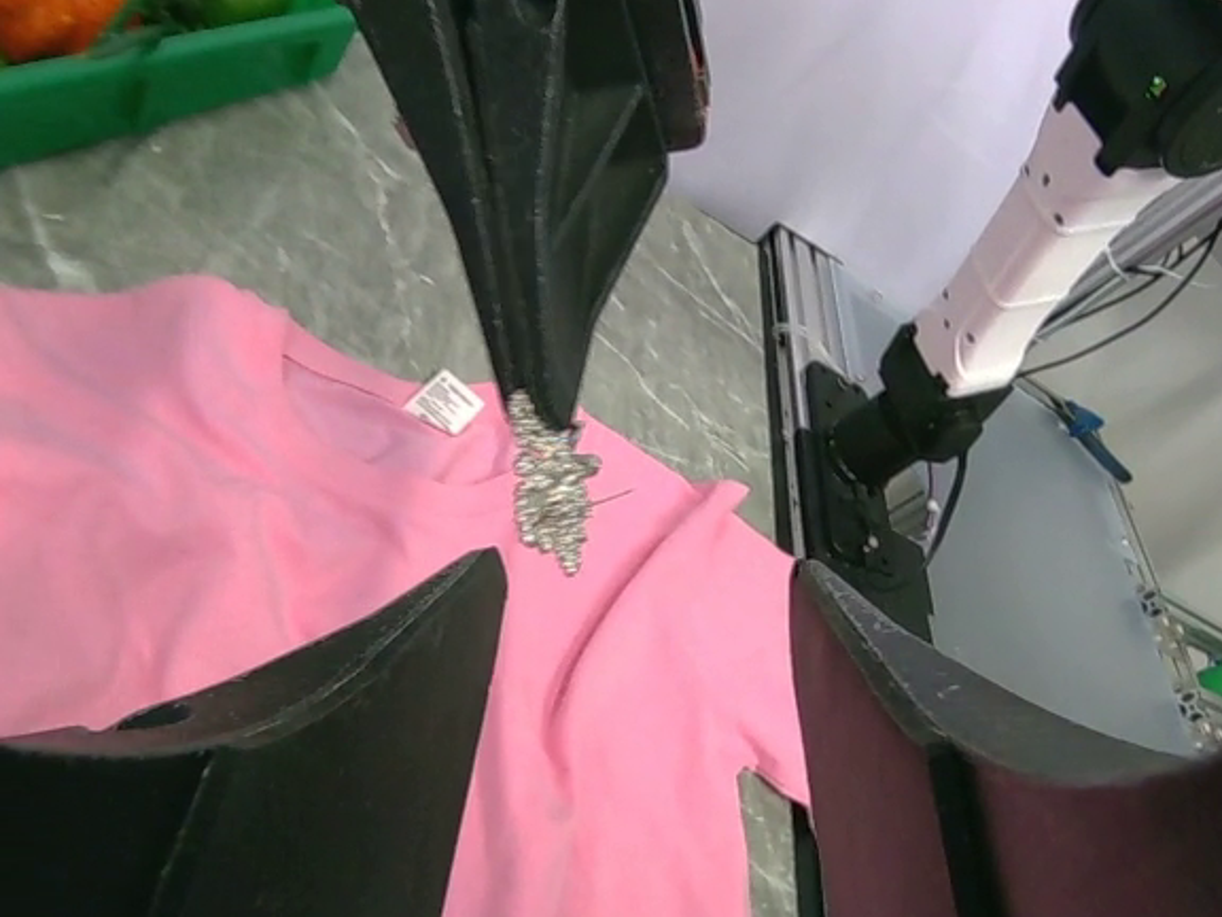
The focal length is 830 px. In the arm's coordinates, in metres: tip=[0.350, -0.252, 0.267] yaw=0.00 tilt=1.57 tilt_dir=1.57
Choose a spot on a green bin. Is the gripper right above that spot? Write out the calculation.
Green bin: pixel (64, 105)
Going straight down, the gripper lands at: (310, 869)
Gap right in the image ≈ -0.206 m
Gap up in the image ≈ 0.284 m
Image right, in the arm's axes = (cos(yaw), sin(yaw)) = (cos(0.00), sin(0.00)) = (1.000, 0.000)
Image up, in the arm's axes = (-sin(yaw), cos(yaw)) = (0.000, 1.000)
Move = gap right × image right + gap up × image up = -0.206 × (1.000, 0.000) + 0.284 × (0.000, 1.000) = (-0.206, 0.284) m
New position = tip + move = (0.350, -0.252) + (-0.206, 0.284) = (0.144, 0.032) m
Length of the move = √((-0.206)² + 0.284²) = 0.351 m
Lined up (within 0.02 m)? 0.351 ≥ 0.02, so no
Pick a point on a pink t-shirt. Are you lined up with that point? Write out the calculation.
Pink t-shirt: pixel (223, 487)
Going straight down, the gripper lands at: (310, 869)
Gap right in the image ≈ -0.081 m
Gap up in the image ≈ 0.142 m
Image right, in the arm's axes = (cos(yaw), sin(yaw)) = (cos(0.00), sin(0.00)) = (1.000, 0.000)
Image up, in the arm's axes = (-sin(yaw), cos(yaw)) = (0.000, 1.000)
Move = gap right × image right + gap up × image up = -0.081 × (1.000, 0.000) + 0.142 × (0.000, 1.000) = (-0.081, 0.142) m
New position = tip + move = (0.350, -0.252) + (-0.081, 0.142) = (0.269, -0.110) m
Length of the move = √((-0.081)² + 0.142²) = 0.163 m
Lined up (within 0.02 m)? 0.163 ≥ 0.02, so no
